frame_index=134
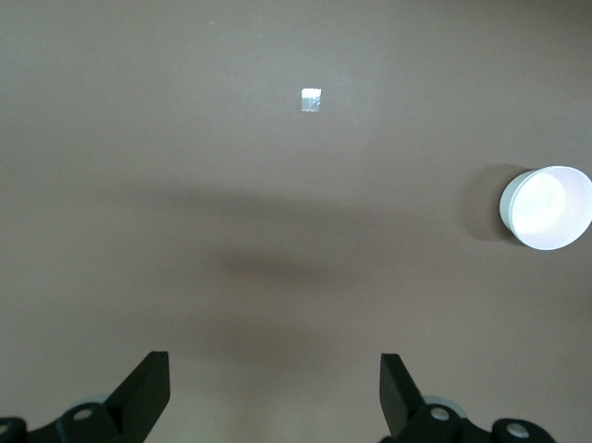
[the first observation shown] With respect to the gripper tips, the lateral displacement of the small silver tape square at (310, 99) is 1.0 in right.
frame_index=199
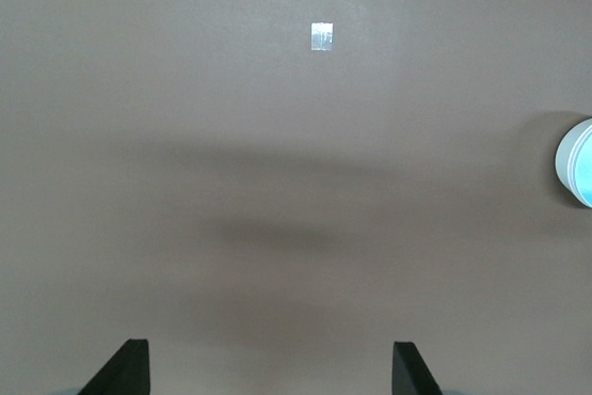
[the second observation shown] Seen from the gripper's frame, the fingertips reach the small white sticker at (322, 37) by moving 1.5 in right, 8.5 in up and 13.1 in forward.
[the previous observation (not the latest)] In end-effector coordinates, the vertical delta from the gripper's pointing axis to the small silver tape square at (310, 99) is 8.1 in up.
